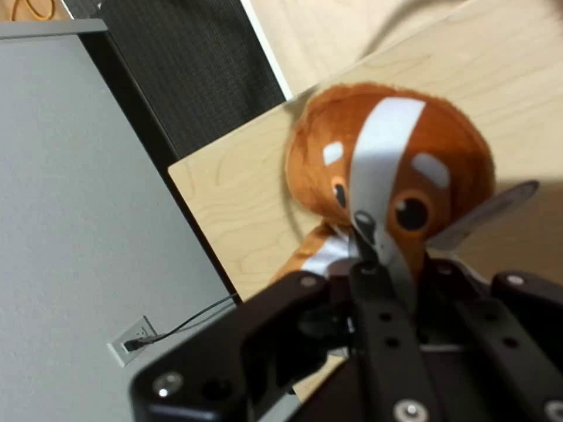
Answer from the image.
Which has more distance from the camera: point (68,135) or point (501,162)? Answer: point (68,135)
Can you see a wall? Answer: yes
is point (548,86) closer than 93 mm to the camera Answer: no
